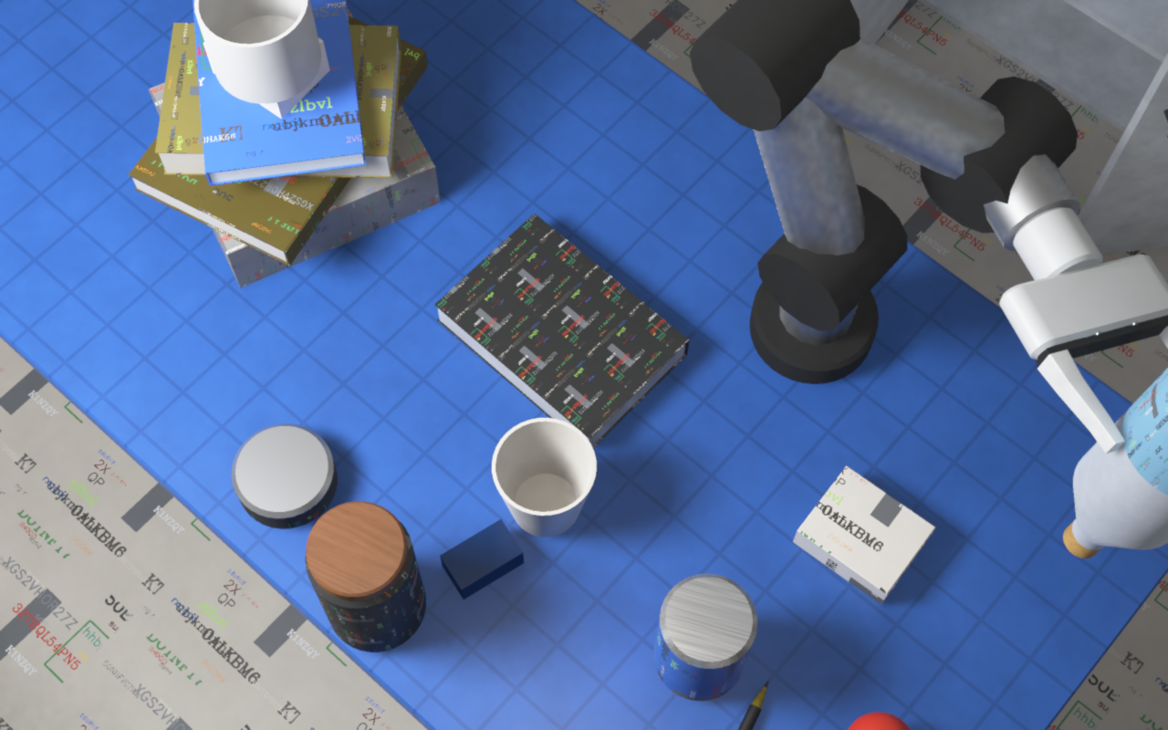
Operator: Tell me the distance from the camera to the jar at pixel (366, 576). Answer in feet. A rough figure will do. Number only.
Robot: 4
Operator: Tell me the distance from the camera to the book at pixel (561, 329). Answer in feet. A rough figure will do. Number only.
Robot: 5
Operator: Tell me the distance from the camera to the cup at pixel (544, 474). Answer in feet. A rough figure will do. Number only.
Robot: 5
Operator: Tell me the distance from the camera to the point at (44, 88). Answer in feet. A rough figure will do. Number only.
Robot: 5
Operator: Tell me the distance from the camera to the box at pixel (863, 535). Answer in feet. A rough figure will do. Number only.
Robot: 4
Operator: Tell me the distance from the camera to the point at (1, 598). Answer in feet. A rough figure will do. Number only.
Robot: 7
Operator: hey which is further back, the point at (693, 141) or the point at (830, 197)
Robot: point at (693, 141)
